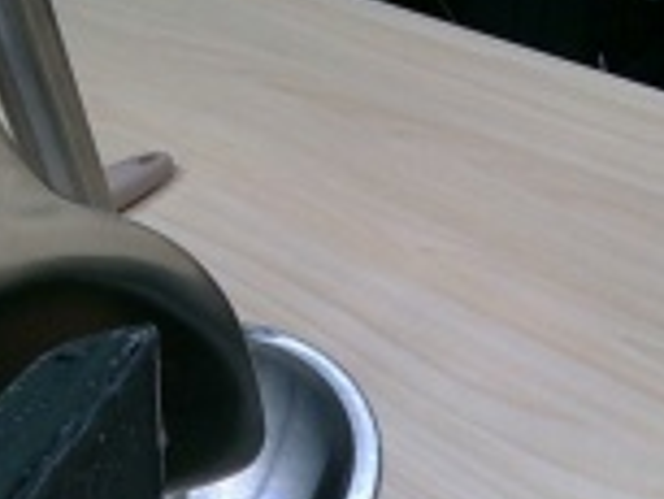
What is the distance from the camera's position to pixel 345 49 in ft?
1.862

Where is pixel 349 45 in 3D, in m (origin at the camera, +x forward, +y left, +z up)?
(0.573, -0.012, 0.121)

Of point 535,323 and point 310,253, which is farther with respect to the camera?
point 310,253

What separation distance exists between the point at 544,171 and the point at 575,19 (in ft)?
3.505

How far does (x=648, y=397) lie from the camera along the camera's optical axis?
343mm

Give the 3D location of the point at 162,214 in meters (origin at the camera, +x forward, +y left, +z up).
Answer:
(0.457, 0.080, 0.016)

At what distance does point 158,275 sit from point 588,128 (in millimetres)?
334

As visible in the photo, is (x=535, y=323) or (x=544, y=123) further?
(x=544, y=123)

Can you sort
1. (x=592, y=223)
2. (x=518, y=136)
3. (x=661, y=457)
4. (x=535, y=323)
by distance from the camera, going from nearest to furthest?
1. (x=661, y=457)
2. (x=535, y=323)
3. (x=592, y=223)
4. (x=518, y=136)

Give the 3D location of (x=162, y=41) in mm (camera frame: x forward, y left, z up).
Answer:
(596, 102, 127)

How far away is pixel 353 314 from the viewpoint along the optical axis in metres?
0.392

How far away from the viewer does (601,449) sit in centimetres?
32.6

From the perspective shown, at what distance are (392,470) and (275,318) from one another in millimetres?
94

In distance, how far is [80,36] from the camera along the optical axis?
0.612 metres

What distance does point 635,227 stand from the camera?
41.8cm

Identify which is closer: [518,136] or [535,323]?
[535,323]

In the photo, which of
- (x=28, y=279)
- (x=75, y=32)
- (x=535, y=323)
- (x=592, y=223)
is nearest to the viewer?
(x=28, y=279)

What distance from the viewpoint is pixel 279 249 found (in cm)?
43.0

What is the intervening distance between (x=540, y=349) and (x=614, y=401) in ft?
0.123

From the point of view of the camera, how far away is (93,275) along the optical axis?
0.201m

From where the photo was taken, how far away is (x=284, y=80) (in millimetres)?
546

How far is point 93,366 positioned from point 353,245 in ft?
1.126

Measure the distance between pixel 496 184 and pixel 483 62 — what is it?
0.116 meters
